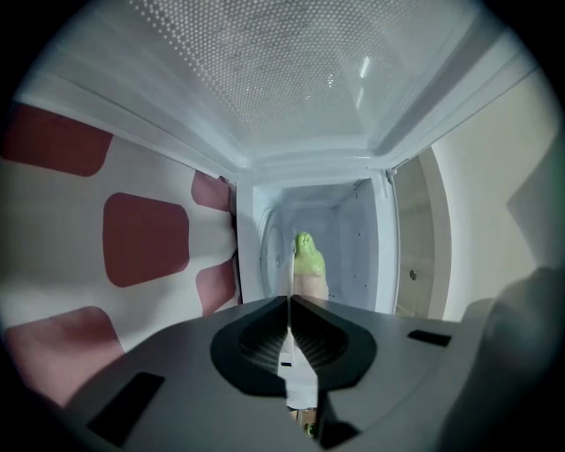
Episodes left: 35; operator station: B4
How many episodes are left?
35 episodes

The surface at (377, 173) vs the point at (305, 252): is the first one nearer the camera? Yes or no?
no

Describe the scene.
A dark gripper points toward the open, pale interior of what looks like a microwave, with its perforated door at the top of the view. A light green object with a paler lower part is in front of the gripper. To the left is a white surface with reddish rounded squares, and to the right is a plain pale surface.

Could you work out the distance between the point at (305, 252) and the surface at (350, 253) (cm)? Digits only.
26.0

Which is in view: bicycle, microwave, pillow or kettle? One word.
Microwave

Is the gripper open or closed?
Closed or nearly closed

